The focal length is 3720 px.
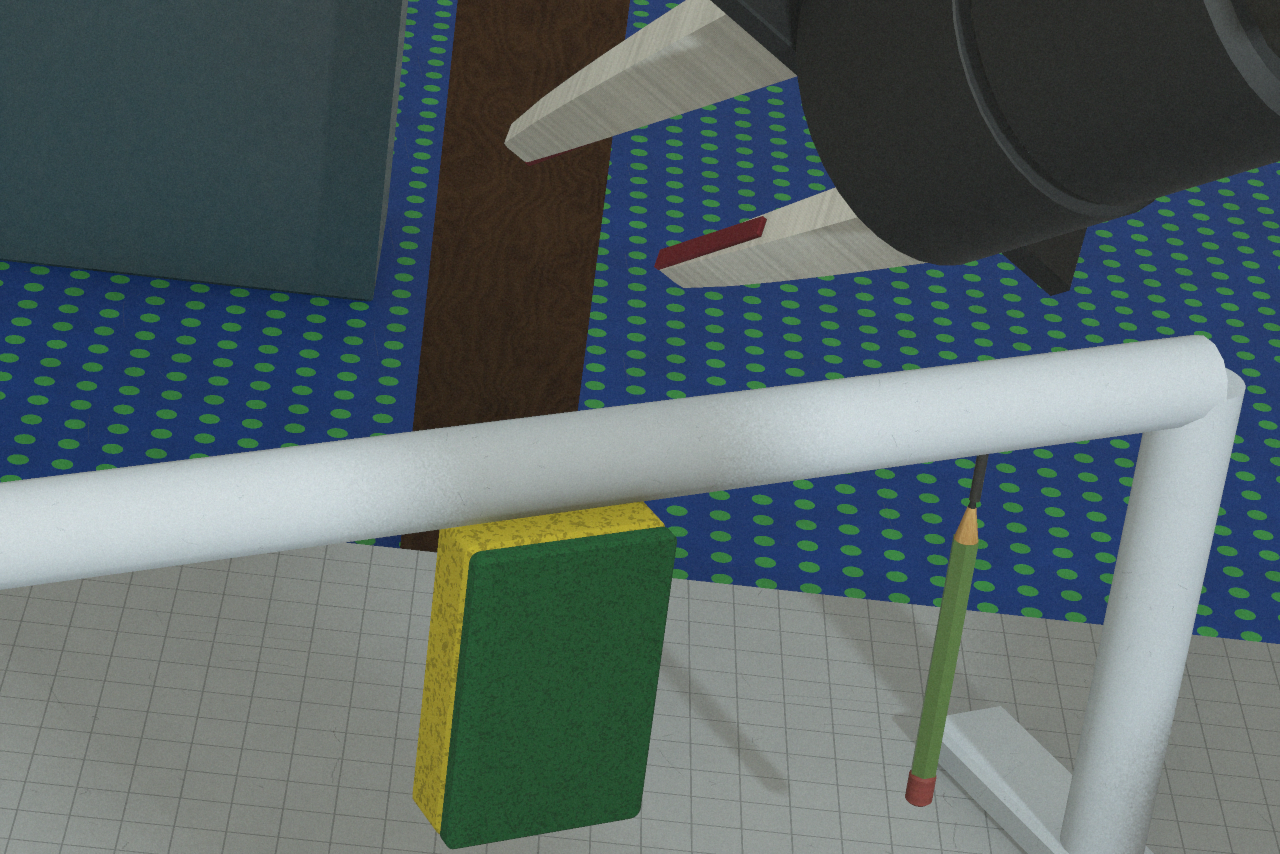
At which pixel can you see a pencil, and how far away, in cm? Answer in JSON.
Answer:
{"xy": [943, 660], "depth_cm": 104.7}

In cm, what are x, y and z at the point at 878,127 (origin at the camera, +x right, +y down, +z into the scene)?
(4.4, -5.5, 68.3)

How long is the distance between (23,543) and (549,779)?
6.60 inches

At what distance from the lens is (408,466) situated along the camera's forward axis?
921 mm

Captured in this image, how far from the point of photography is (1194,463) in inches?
41.09

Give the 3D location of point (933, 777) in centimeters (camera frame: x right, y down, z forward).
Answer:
(8.4, 10.1, 106.6)

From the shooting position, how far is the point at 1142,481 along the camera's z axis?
1054mm

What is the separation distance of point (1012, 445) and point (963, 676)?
224 millimetres

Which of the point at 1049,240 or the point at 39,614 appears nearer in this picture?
the point at 1049,240

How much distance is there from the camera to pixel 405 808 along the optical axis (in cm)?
111.0

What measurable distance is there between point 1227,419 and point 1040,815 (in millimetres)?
154

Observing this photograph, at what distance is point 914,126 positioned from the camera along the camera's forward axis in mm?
678

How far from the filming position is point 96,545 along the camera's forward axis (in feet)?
2.901

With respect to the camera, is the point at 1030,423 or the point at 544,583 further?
the point at 1030,423

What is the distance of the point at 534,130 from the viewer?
2.498 feet

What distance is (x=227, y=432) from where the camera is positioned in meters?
3.294

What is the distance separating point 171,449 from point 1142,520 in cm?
226.5

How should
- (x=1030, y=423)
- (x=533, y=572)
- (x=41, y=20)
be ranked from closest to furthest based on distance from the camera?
(x=533, y=572) → (x=1030, y=423) → (x=41, y=20)
